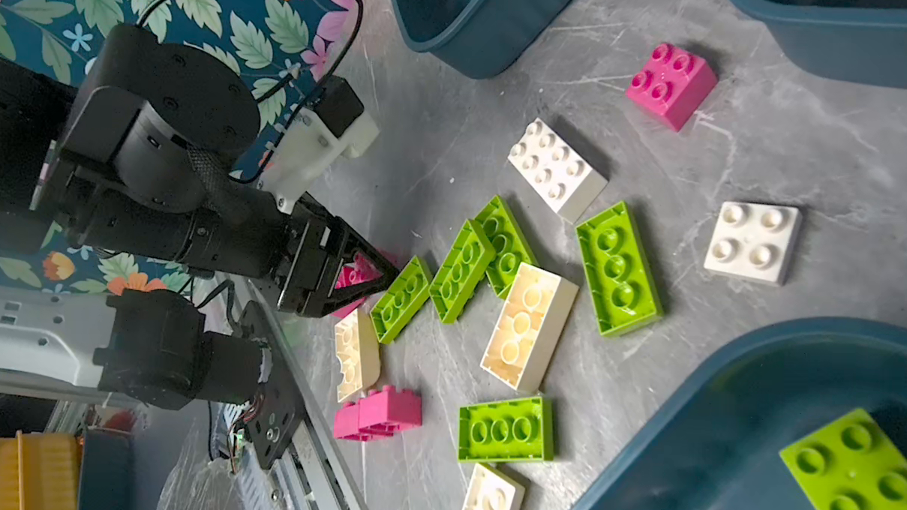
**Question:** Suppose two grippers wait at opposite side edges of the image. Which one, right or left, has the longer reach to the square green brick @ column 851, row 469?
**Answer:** left

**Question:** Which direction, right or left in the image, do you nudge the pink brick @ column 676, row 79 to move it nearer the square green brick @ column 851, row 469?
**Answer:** right

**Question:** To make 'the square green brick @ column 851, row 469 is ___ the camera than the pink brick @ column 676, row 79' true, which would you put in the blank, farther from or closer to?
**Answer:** closer to

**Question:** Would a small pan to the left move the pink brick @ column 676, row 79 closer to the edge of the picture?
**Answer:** yes

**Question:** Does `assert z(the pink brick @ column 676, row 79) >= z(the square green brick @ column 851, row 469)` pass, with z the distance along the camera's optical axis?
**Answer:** yes

